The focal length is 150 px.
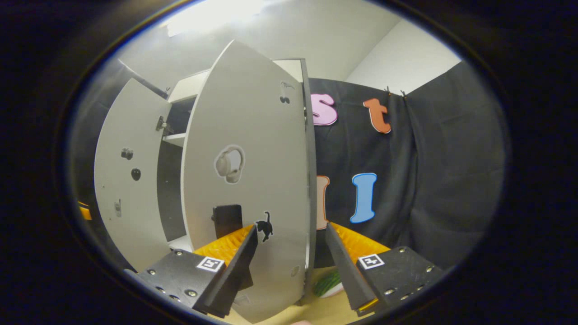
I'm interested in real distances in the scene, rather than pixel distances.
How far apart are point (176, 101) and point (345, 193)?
2.944 feet

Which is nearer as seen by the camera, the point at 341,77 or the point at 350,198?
the point at 350,198

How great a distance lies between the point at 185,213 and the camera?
10.3 cm

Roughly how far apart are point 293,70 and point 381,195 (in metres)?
0.82

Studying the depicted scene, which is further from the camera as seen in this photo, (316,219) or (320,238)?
(320,238)

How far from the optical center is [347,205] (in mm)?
694

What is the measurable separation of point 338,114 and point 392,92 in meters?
0.85

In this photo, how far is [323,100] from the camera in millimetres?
750

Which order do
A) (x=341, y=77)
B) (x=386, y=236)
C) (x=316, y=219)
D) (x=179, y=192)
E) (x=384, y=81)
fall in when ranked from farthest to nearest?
(x=341, y=77)
(x=384, y=81)
(x=386, y=236)
(x=179, y=192)
(x=316, y=219)

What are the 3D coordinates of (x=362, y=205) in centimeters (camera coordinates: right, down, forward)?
(40.2, 24.7, 69.6)

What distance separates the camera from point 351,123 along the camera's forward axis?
2.413 feet

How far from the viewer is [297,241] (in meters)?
0.28

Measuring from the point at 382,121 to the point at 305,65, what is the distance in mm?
649

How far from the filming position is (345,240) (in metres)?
0.10

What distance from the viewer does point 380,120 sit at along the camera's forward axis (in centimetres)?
74.3

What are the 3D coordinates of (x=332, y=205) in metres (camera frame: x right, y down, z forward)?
(0.217, 0.227, 0.692)

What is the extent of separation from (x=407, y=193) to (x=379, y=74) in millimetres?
1441

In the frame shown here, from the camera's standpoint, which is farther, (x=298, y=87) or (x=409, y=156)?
(x=409, y=156)

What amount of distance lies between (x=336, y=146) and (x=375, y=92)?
2.012 ft

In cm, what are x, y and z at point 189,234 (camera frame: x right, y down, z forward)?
(-9.6, 7.4, 9.9)

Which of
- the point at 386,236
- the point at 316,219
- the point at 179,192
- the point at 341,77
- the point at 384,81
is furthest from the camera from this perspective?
the point at 341,77

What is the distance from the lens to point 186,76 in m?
0.38

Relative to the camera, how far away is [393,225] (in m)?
0.68
